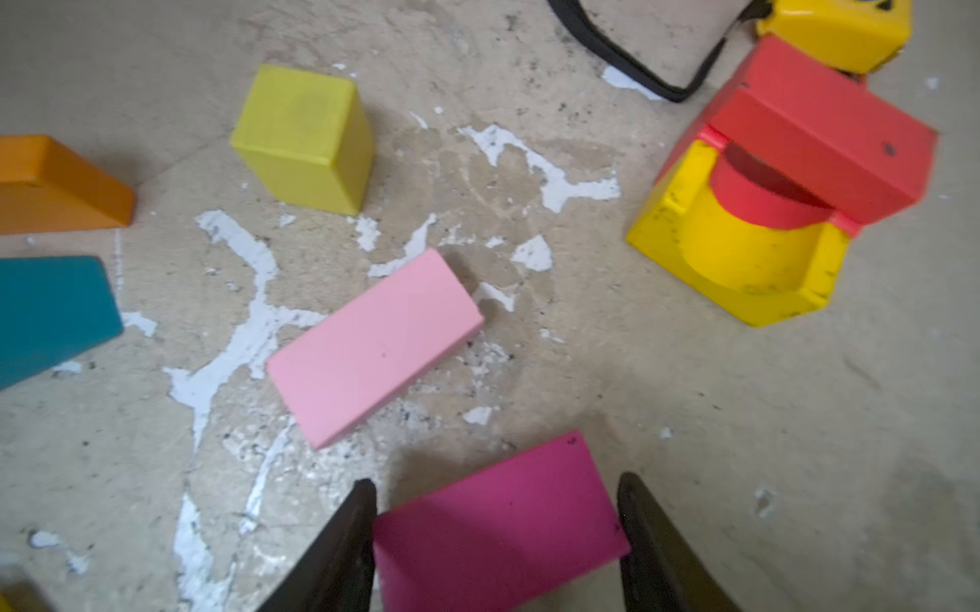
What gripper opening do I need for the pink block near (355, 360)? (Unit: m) 0.030m
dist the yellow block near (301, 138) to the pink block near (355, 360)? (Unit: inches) 2.5in
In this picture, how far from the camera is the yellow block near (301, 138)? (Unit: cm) 10.2cm
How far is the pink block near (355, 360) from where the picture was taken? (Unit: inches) 4.0in
